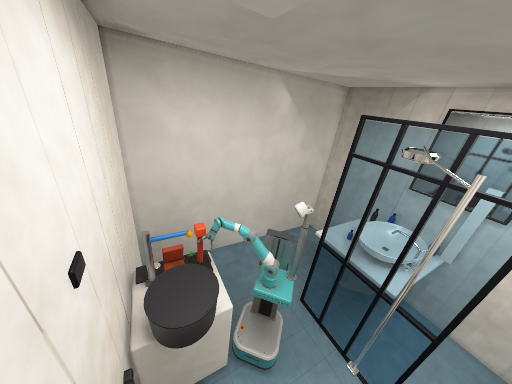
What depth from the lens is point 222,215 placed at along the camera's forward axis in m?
2.867

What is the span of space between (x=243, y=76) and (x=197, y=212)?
1.812m

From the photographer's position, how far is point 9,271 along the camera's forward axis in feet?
1.091

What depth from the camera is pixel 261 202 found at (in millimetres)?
3138

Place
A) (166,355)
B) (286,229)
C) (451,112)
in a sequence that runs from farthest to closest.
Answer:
1. (286,229)
2. (451,112)
3. (166,355)

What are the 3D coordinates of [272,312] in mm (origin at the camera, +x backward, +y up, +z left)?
(-1890, -1209, -166)

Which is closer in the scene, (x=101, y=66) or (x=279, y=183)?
(x=101, y=66)

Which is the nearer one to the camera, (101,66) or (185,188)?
(101,66)

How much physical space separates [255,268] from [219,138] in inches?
75.53

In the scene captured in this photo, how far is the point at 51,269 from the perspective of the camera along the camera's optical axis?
0.459 m

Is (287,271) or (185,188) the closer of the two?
(287,271)

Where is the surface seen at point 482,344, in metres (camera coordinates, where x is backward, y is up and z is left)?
(-2.007, -1.625, -2.413)

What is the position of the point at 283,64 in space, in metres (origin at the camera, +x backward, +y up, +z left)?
(-2.003, 1.356, -0.292)

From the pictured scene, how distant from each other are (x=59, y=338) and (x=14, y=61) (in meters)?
0.649

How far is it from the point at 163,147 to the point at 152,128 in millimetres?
216

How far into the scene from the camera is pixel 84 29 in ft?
3.501

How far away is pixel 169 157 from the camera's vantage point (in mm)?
2154

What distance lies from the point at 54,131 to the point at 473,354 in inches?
153.31

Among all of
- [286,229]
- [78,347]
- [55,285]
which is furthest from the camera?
[286,229]

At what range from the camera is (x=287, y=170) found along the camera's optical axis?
3109 millimetres

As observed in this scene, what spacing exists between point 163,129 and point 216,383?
95.97 inches

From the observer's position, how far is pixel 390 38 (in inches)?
40.37

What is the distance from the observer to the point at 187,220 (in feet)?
8.580
